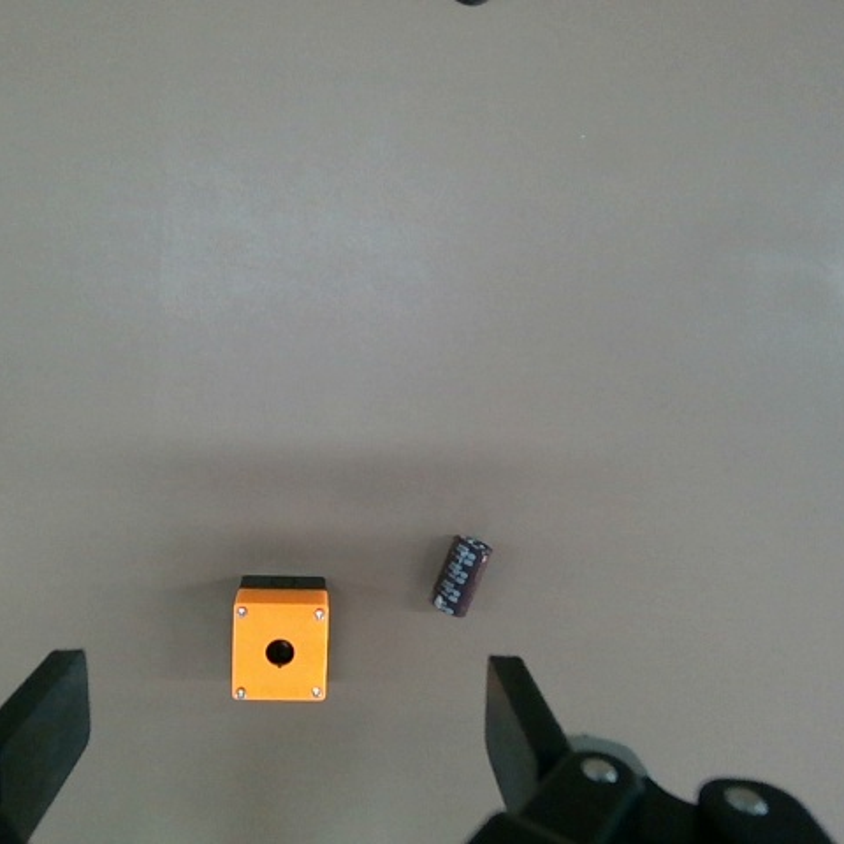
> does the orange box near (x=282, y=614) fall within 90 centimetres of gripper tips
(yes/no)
yes
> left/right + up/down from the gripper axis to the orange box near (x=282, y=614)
left by 2.9 centimetres, then down by 12.4 centimetres
